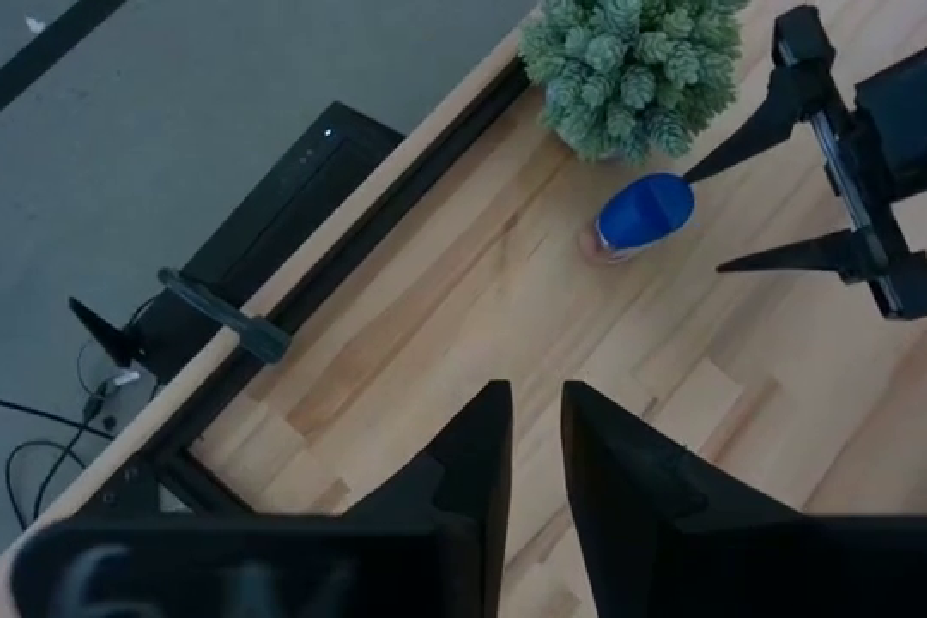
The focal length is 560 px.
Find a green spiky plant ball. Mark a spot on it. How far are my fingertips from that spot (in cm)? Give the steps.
Where the fingertips would meet: pixel (546, 411), depth ≈ 11.0 cm
Green spiky plant ball: pixel (630, 59), depth ≈ 34.6 cm
Forward = object depth - fingertip depth = 34.6 - 11.0 = 23.6 cm
Right of the fingertips ≈ 7.5 cm
Down from the fingertips ≈ -17.8 cm
Straight-line distance = sqrt(forward^2 + right^2 + down^2) = sqrt(23.6^2 + 7.5^2 + (-17.8)^2) = 30.5 cm
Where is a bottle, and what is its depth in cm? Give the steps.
Location: (646, 213)
Edges: (620, 191), (651, 245)
Size in the image = sqrt((651 - 620)^2 + (245 - 191)^2) = 62 px
Physical size ≈ 4.1 cm
Depth = focal length * physical size / size in the image = 560 * 4.1 / 62 = 37.0 cm
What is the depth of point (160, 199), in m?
1.238
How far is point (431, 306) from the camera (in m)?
0.429
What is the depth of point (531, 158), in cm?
45.1
